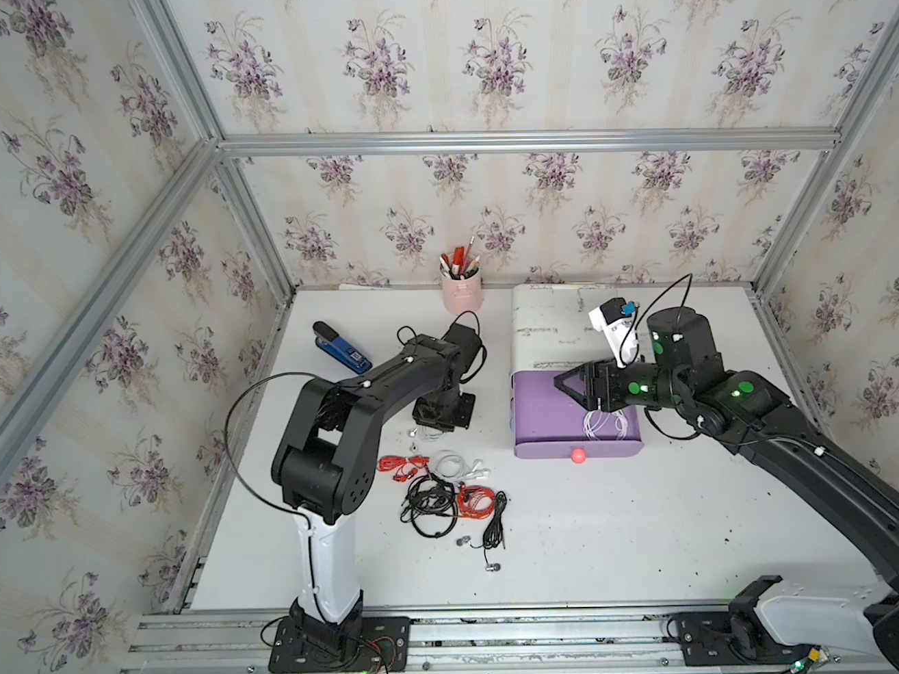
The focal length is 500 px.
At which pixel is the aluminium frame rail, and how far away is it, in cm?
(231, 145), 95.3 cm
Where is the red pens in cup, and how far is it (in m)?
(457, 265), 1.137 m
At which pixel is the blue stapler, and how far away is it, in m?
(327, 339), 1.075 m
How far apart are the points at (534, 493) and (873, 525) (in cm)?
55.0
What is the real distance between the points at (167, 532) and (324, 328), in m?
0.46
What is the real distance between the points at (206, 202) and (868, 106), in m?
1.26
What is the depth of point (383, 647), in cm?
73.8
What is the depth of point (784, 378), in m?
1.08
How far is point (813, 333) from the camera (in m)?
1.09
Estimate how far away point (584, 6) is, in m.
0.82
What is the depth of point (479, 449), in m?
0.95
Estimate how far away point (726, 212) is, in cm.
113.5
